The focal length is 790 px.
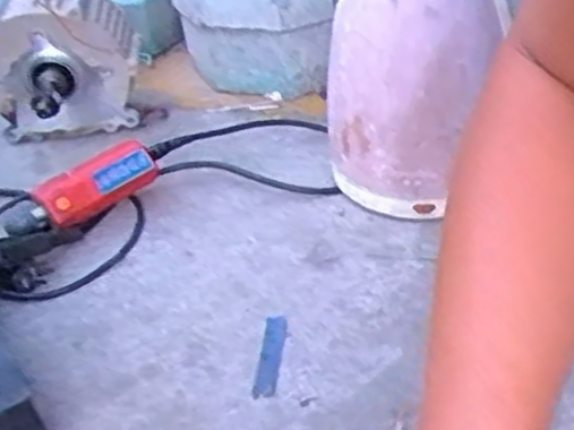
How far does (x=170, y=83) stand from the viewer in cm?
88.9

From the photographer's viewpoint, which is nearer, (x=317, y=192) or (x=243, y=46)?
(x=317, y=192)

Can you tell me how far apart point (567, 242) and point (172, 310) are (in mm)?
351

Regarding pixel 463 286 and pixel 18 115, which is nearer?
pixel 463 286

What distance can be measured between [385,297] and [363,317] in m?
0.026

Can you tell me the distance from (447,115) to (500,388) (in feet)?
1.132

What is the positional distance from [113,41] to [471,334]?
55.5cm

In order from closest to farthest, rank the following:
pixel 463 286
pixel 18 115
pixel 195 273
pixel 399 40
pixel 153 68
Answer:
pixel 463 286 → pixel 399 40 → pixel 195 273 → pixel 18 115 → pixel 153 68

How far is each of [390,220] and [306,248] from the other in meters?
0.072

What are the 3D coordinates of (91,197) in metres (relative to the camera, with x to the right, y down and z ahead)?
(-0.145, -0.014, 0.667)

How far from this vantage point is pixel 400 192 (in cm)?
62.0

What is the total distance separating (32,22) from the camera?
0.733 metres

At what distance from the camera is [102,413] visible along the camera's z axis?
52.4cm

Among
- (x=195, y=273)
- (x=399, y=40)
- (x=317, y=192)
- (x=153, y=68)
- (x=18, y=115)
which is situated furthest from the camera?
(x=153, y=68)

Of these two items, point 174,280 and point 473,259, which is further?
point 174,280

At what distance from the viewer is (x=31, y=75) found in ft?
2.449

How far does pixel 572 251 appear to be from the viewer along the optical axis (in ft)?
0.980

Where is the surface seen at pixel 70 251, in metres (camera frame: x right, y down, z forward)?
(-0.154, 0.027, 0.646)

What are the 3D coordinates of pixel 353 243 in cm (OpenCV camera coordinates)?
(5.6, 2.3, 63.1)

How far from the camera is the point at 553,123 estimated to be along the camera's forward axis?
308 mm

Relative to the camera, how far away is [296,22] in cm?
79.5

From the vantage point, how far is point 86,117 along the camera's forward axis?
790 millimetres

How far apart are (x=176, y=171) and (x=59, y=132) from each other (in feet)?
0.448
